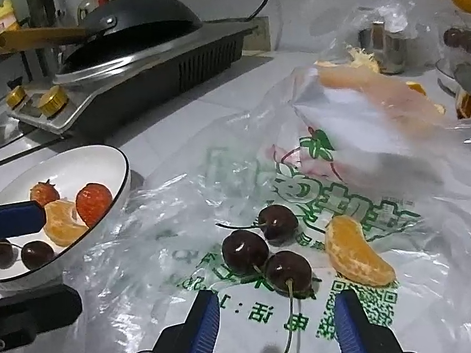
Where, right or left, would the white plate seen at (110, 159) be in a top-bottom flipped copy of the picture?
left

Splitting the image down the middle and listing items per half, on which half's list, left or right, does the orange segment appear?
right

